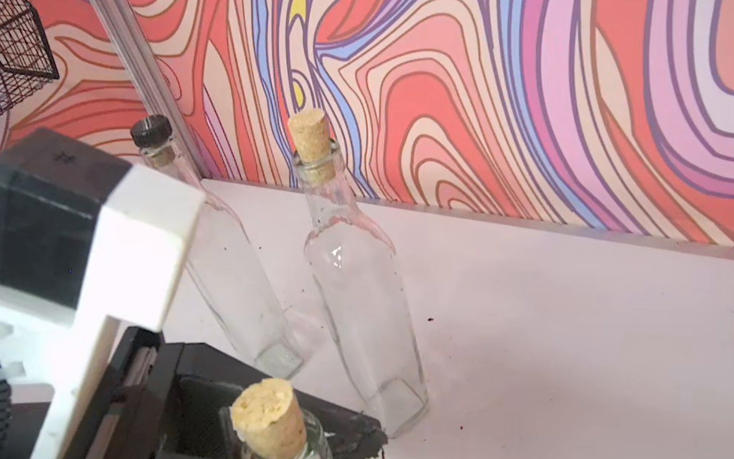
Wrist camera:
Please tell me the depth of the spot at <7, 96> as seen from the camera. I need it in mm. 562
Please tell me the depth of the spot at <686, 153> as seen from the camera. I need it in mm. 524
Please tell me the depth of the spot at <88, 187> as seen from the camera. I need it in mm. 121
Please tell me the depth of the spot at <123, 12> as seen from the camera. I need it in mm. 779
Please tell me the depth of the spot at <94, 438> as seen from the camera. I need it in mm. 154
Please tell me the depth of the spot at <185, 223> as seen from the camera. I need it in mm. 128
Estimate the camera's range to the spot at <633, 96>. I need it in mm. 521
